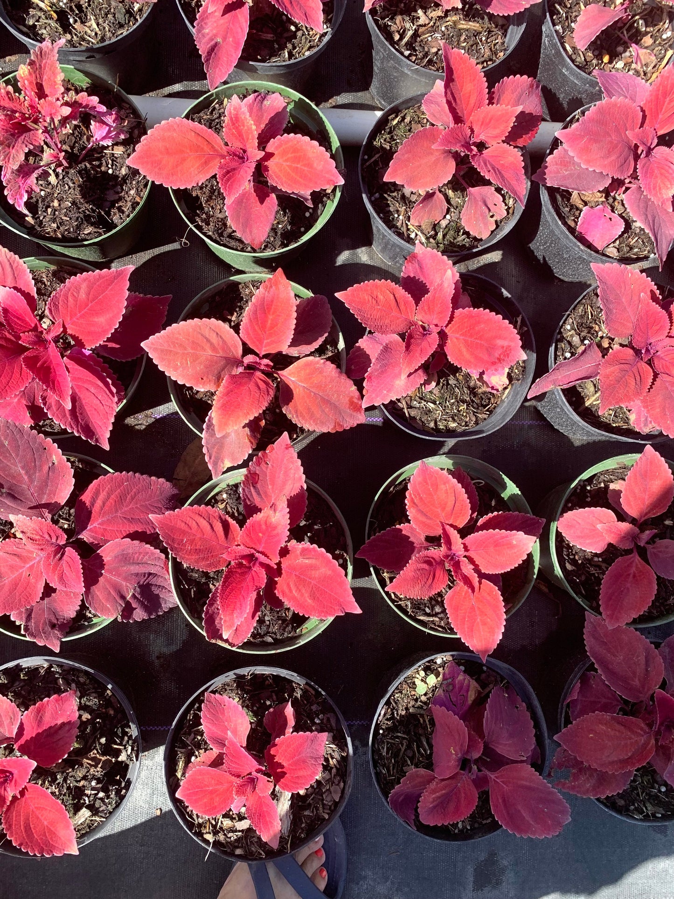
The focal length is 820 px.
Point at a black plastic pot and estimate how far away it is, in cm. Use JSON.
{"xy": [171, 771], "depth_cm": 72.9}
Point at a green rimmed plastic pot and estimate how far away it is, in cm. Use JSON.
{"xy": [295, 115], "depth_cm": 77.3}
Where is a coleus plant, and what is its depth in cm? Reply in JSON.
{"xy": [260, 369], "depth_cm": 66.0}
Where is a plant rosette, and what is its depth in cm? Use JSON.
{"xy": [260, 555], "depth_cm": 62.6}
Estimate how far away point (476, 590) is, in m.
0.650
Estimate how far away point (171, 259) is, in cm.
85.6
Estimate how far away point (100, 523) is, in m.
0.672
